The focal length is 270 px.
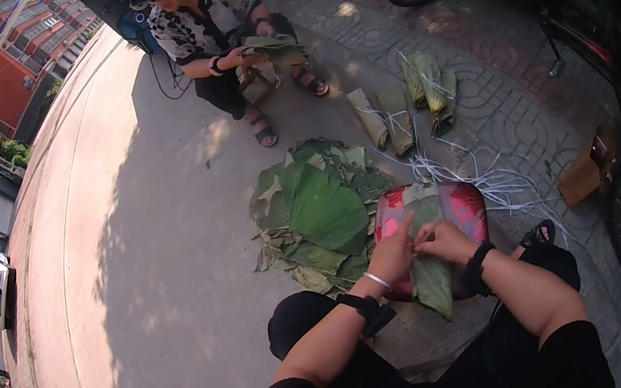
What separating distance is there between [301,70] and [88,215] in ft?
7.39

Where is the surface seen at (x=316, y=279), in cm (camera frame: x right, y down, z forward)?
(2.5, 28.9, 88.9)

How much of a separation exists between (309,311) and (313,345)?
8.5cm

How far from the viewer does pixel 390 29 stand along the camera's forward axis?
46.65 inches

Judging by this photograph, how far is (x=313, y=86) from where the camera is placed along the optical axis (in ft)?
4.26

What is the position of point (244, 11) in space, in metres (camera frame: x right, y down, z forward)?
(-0.248, -0.739, 0.892)

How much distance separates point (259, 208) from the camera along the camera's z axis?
1076mm

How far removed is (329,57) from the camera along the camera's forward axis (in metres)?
1.29

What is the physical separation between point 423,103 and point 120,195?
2108mm

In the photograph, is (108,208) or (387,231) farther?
(108,208)

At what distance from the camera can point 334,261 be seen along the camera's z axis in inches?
33.33

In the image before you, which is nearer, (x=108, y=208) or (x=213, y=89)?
(x=213, y=89)

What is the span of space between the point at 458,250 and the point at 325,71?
1.15 metres

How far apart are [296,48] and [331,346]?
0.75 metres

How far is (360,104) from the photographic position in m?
1.11

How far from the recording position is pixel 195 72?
917 mm

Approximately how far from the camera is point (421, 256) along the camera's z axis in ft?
1.71

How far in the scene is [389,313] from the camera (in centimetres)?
44.4

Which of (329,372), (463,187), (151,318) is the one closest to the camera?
(329,372)

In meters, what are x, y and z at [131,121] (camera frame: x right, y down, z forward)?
(-1.708, -0.686, 2.129)

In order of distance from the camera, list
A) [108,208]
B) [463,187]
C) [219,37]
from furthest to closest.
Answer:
1. [108,208]
2. [219,37]
3. [463,187]

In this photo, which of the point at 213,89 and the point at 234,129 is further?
the point at 234,129

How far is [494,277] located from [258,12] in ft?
3.68
